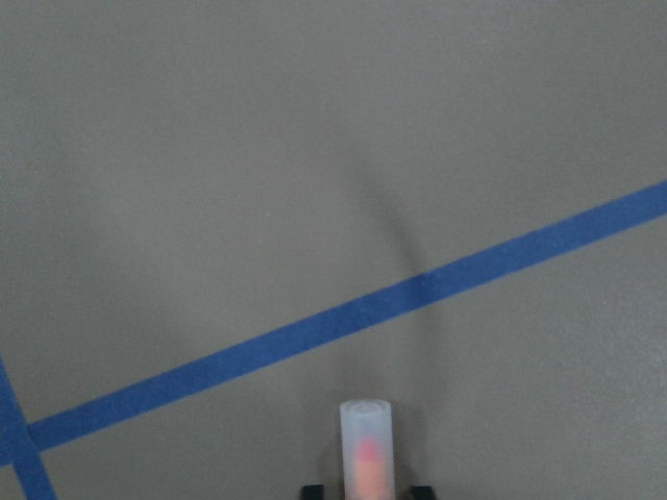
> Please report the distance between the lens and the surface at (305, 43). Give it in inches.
Approximately 6.1 in.
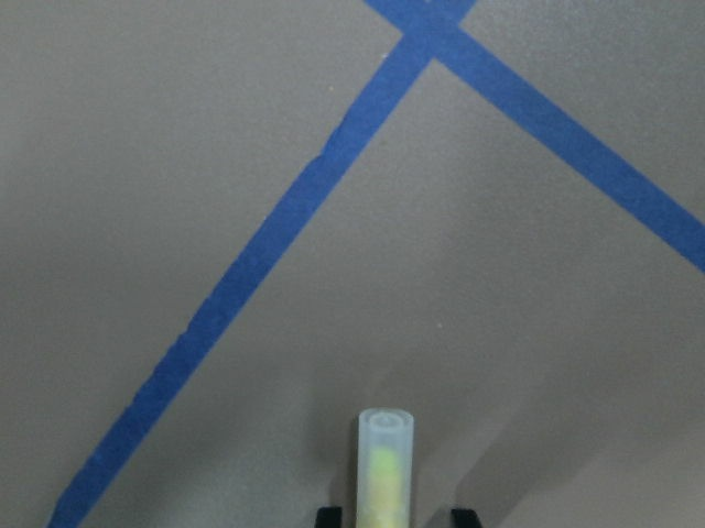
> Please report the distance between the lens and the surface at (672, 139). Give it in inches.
Approximately 5.5 in.
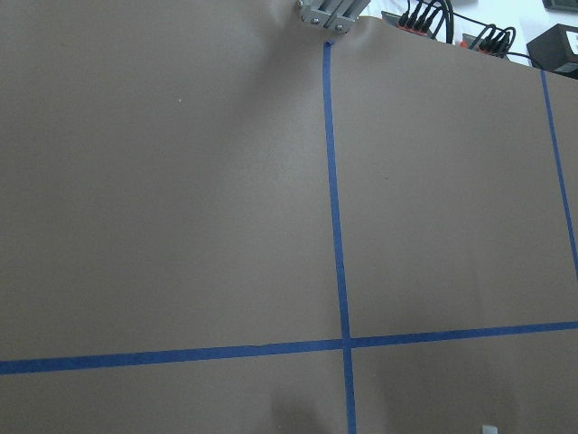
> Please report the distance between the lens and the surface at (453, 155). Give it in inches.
Approximately 21.9 in.
